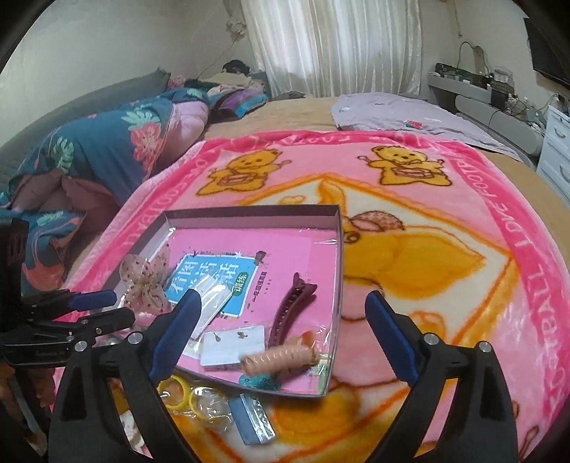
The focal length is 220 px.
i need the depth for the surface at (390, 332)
The distance between the lens and the surface at (390, 332) is 8.3 centimetres.

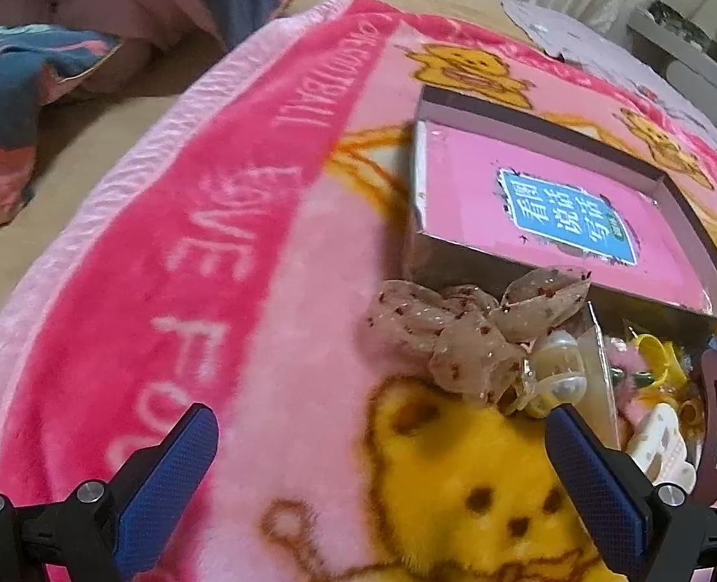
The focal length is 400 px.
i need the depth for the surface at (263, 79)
The distance between the lens and the surface at (263, 79) is 37.6 centimetres.

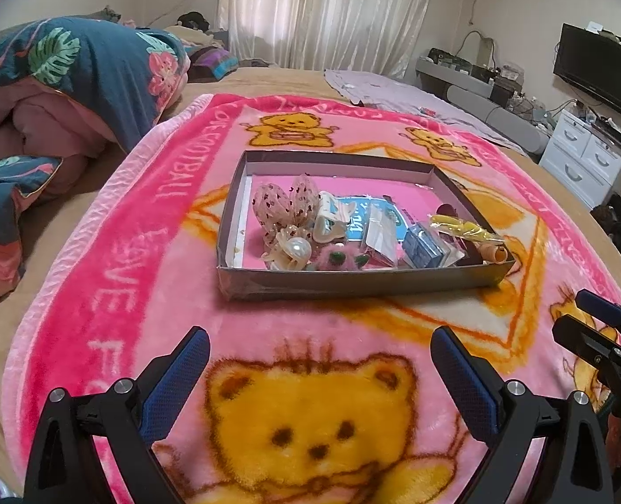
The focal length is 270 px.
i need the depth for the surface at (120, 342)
The distance between the lens and the surface at (120, 342) is 17.2 centimetres.

